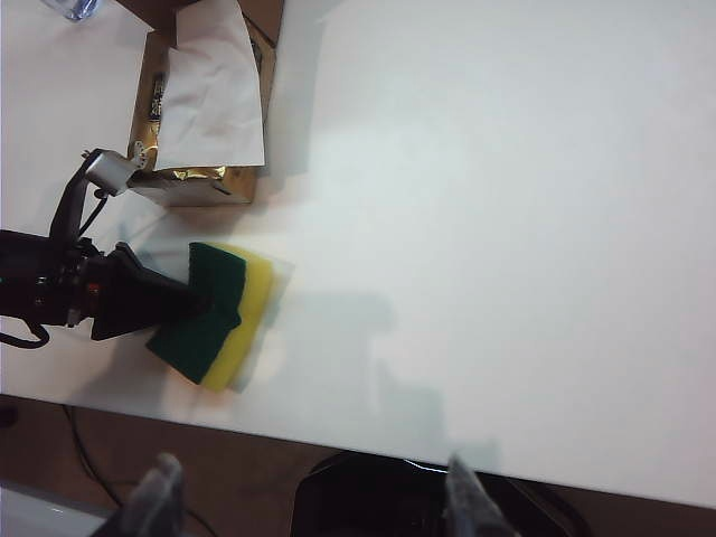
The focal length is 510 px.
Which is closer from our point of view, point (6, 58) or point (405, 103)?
point (405, 103)

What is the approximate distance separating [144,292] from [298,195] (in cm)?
13.4

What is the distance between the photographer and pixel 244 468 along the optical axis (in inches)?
49.88

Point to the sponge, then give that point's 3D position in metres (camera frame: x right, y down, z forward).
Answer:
[219,316], at (-0.108, 0.037, 0.382)

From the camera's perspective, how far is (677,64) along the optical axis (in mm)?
305

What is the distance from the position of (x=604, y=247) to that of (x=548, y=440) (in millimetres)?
116

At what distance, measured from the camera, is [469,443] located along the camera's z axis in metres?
0.309

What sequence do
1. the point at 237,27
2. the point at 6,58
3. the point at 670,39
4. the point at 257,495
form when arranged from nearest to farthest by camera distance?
the point at 670,39 < the point at 237,27 < the point at 6,58 < the point at 257,495

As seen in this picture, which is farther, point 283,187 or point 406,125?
point 283,187

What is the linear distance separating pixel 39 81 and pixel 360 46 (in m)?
0.408

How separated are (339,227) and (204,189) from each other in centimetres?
11.0

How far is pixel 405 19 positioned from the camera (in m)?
0.391

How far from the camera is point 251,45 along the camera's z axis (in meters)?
0.380

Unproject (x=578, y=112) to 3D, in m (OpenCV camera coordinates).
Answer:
(0.136, -0.098, 0.323)

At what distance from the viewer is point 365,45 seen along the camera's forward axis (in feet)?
1.320

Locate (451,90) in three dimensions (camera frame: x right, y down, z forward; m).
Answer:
(0.062, -0.126, 0.363)

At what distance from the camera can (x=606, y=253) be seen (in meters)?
0.299

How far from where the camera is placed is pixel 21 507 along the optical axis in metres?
0.459
